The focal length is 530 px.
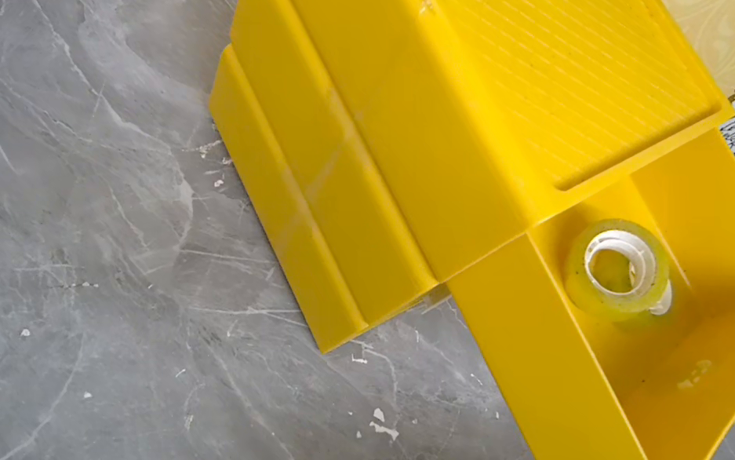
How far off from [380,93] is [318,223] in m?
0.100

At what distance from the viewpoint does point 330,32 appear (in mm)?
264

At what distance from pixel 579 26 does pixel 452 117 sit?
0.339 feet

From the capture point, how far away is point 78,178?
35.1 cm

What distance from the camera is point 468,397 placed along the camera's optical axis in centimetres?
42.6

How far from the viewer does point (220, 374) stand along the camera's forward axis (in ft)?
1.127

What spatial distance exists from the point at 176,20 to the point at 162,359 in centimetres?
26.6

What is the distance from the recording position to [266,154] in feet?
1.153

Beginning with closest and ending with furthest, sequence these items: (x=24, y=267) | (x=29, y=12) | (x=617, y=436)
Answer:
(x=617, y=436)
(x=24, y=267)
(x=29, y=12)

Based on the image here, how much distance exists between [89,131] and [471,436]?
0.358 metres

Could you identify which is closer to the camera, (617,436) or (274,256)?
(617,436)

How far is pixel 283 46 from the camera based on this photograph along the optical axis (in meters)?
0.298

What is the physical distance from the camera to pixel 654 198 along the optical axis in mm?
351

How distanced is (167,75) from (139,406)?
23.9cm

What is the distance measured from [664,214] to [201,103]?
341mm

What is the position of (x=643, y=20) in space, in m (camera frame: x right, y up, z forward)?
(0.153, 0.109, 0.308)

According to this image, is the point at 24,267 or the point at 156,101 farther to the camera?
the point at 156,101

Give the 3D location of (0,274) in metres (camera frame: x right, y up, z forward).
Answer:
(-0.223, -0.025, 0.307)

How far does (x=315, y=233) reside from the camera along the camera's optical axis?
0.330 meters

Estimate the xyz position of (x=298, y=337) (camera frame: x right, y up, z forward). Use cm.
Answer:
(-5.1, -7.3, 37.9)

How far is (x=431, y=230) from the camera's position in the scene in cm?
24.8

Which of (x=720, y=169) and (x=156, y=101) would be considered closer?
(x=720, y=169)

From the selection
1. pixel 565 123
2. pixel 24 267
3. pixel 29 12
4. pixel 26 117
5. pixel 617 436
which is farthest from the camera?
pixel 29 12
